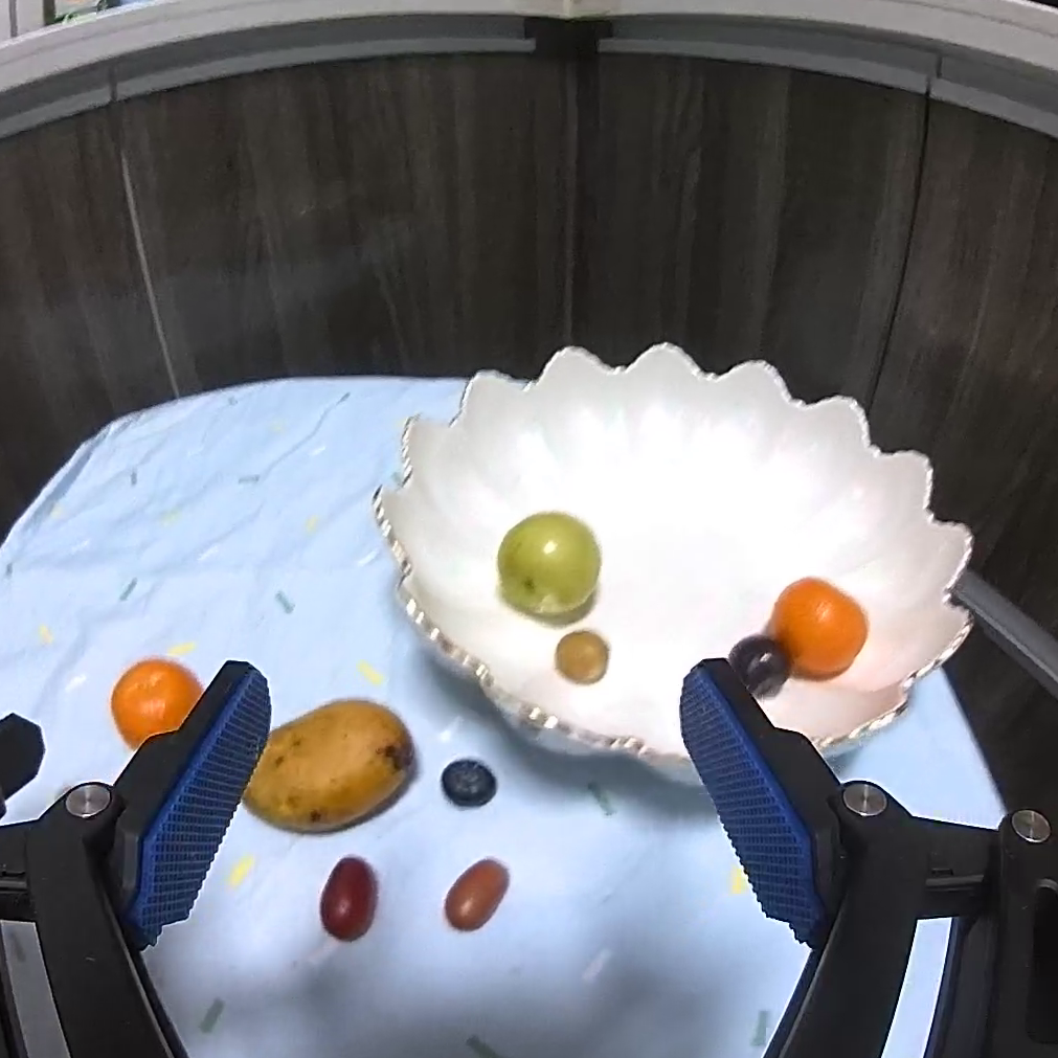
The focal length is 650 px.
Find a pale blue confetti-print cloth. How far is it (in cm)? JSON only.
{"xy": [624, 992], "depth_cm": 16.7}
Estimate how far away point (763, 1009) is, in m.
0.152
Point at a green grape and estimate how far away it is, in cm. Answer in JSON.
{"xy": [548, 558], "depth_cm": 28.2}
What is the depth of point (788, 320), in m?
0.461
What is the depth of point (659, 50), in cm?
45.4
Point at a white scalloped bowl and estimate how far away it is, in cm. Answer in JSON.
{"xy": [717, 492], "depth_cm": 36.8}
